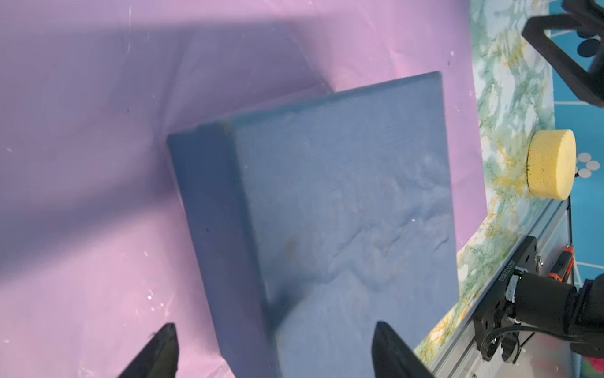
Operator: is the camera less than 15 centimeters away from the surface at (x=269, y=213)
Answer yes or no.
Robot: Yes.
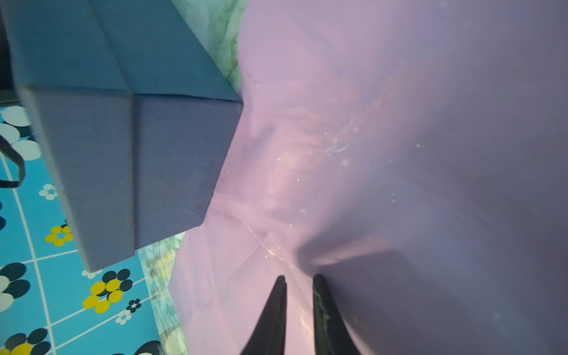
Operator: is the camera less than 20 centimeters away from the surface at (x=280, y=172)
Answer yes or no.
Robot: Yes.
